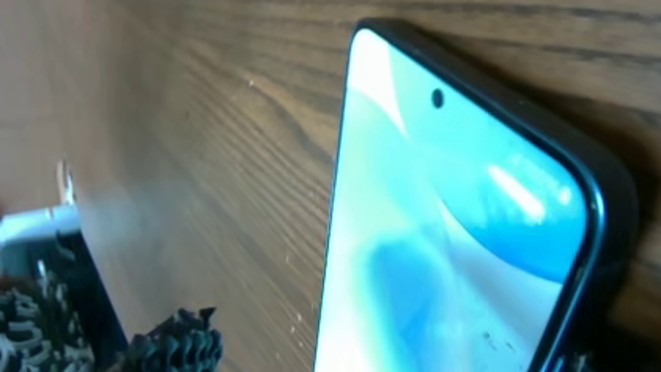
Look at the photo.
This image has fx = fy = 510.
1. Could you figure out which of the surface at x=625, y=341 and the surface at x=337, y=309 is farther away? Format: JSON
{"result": "surface at x=337, y=309"}
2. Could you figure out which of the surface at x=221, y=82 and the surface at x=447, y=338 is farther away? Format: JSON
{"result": "surface at x=221, y=82"}
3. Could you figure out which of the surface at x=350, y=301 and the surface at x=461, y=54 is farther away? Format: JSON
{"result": "surface at x=350, y=301"}
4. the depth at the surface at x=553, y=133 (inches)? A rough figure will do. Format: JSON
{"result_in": 3}
